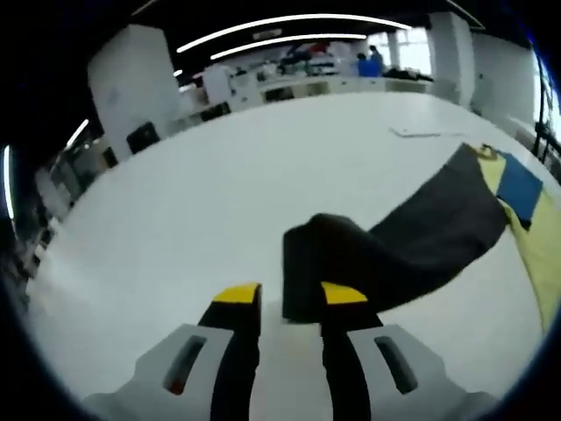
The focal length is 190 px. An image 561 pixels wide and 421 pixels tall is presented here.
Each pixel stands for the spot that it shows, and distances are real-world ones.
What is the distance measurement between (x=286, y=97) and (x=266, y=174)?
458.0 cm

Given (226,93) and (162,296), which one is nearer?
(162,296)

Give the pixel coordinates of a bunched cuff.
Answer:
(311, 259)

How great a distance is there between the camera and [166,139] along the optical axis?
78.5 centimetres

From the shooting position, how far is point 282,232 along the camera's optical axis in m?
0.184

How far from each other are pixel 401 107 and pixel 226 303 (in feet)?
2.356

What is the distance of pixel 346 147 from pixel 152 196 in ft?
1.288

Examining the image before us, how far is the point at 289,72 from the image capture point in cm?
448.6

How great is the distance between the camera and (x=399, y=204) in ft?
0.594

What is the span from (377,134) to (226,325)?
39.1 centimetres

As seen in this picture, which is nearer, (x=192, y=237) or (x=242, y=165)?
(x=192, y=237)

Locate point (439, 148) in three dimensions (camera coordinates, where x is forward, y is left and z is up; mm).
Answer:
(259, -294, 111)

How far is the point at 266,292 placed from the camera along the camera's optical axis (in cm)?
13.8

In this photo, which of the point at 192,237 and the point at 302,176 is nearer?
the point at 192,237

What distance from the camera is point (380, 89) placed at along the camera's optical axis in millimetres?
1797

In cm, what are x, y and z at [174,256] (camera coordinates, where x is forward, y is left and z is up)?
(18.1, 13.0, -5.8)

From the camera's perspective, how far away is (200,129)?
715 mm

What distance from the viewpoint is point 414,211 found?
162 mm
